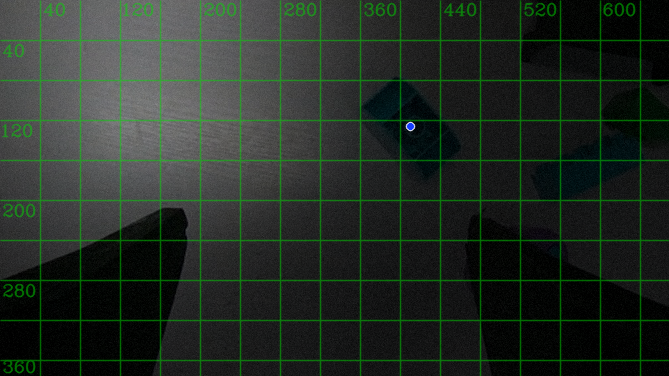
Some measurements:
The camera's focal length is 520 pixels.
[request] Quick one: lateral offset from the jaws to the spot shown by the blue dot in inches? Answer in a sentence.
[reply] It's 1.8 inches to the right.
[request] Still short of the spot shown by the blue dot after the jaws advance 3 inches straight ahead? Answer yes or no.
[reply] yes
